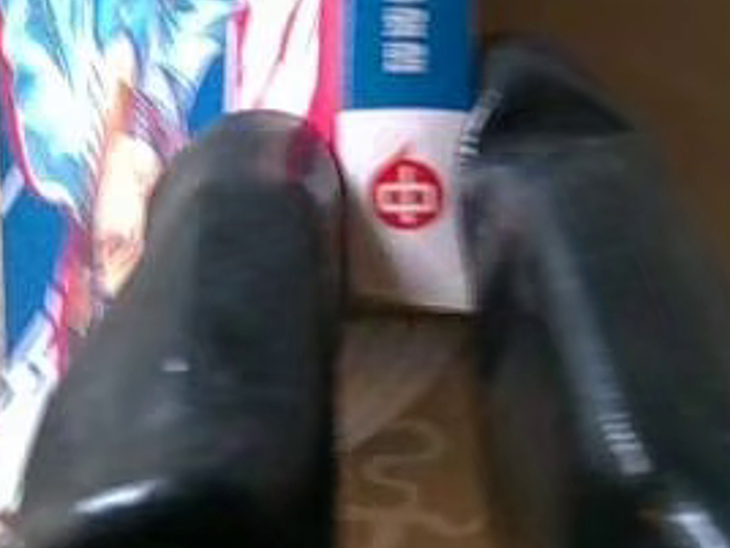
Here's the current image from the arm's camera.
Prompt: What's the distance from my viewpoint to pixel column 355, row 181? (in meters)
Response: 0.082

Prompt: Of pixel column 273, row 25 and pixel column 374, row 55, is the latter farther from the camera?
Response: no

Prompt: Depth to pixel column 483, row 102, please. (in meters)
Response: 0.082

Prompt: Estimate the camera's range to pixel column 565, row 252. (in meters)
Response: 0.067

Prompt: How far is pixel column 273, row 25 to pixel column 434, row 257? (in meters)
Response: 0.040

Prompt: Need depth of pixel column 434, row 257 from the camera. (in meters)
Response: 0.082

Prompt: Measure how far pixel column 355, row 181 and pixel column 374, row 55 are from each other. (in meters)
Response: 0.010

Prompt: Now find how far pixel column 363, row 181 is from pixel column 565, row 252. (in meters)
Response: 0.020

